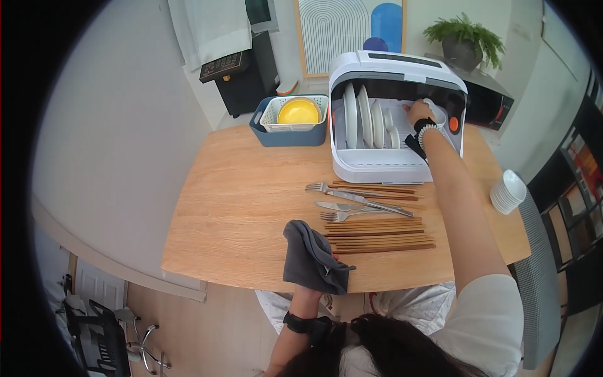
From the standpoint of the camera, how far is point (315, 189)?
0.512 metres

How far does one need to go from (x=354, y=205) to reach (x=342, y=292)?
0.213 metres

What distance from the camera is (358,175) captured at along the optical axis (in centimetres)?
48.4

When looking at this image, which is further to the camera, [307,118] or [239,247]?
[307,118]

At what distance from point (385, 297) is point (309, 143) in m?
0.737

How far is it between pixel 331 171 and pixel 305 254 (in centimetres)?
27.0

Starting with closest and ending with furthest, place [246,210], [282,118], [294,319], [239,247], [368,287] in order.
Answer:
[294,319], [368,287], [239,247], [246,210], [282,118]

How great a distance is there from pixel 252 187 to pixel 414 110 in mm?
502

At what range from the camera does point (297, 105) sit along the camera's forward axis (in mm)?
567

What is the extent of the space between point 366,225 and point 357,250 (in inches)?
2.50

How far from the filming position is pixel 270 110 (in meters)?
0.582

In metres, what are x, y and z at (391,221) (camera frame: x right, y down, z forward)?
(0.151, 0.047, 0.444)

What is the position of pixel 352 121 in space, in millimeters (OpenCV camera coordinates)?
(54, -178, 400)

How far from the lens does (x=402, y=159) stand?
495 mm

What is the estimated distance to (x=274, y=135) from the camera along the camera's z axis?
566 millimetres

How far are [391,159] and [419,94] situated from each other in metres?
0.302

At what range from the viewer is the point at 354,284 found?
0.377 metres

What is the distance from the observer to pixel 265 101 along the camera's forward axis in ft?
1.915

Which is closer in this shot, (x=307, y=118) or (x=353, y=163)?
(x=353, y=163)

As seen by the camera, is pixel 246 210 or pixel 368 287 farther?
pixel 246 210

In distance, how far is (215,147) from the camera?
626 millimetres

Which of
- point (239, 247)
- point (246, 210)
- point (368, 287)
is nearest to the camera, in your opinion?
point (368, 287)

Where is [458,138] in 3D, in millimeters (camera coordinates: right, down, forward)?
(373, -181, 438)
